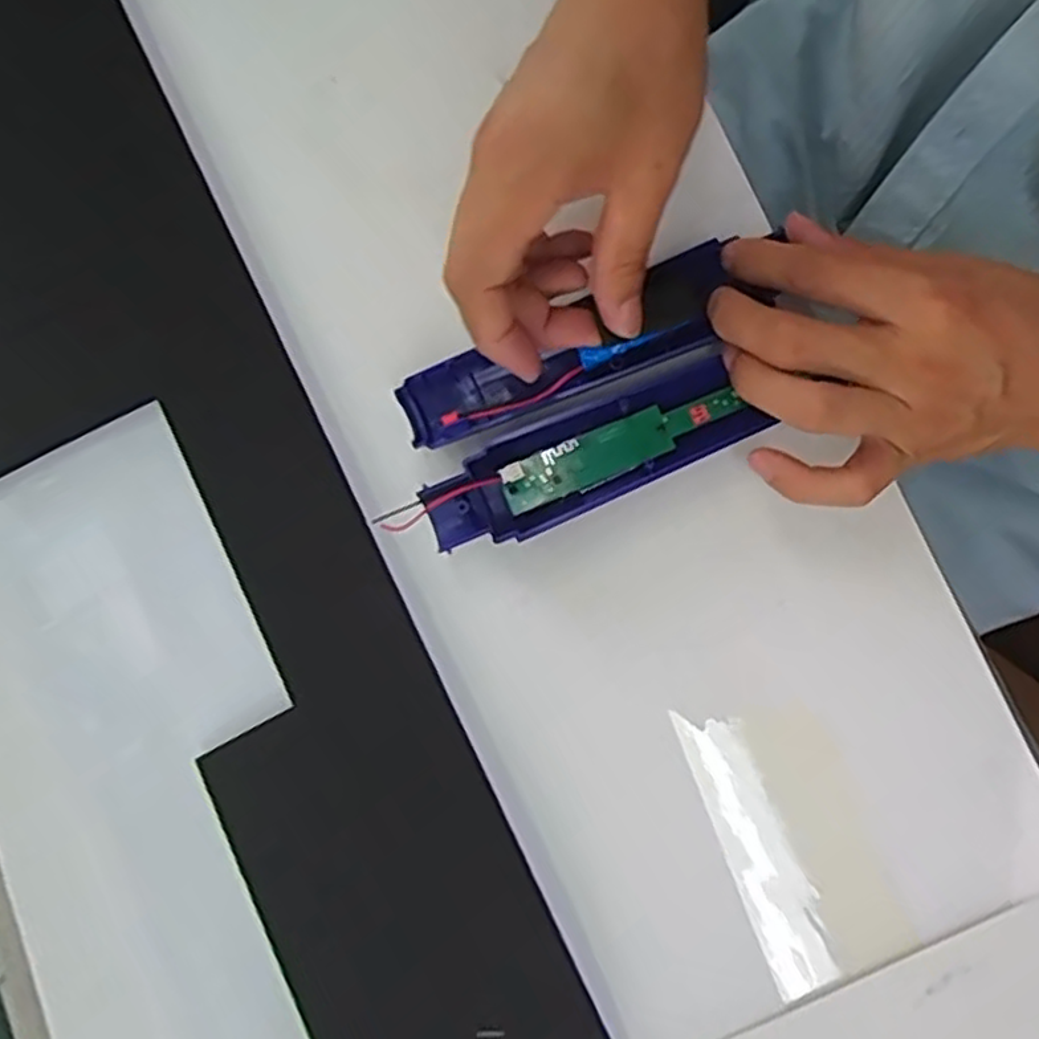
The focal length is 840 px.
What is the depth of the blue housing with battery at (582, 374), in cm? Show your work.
Edge pixels: (408, 424), (732, 278)
Physical span ≈ 14.2 cm
Apparent span = √((732 - 408)² + (424 - 278)²) = 355 px
Distance = focal length × physical span / apparent span = 840 × 14.2 / 355 = 33.6 cm
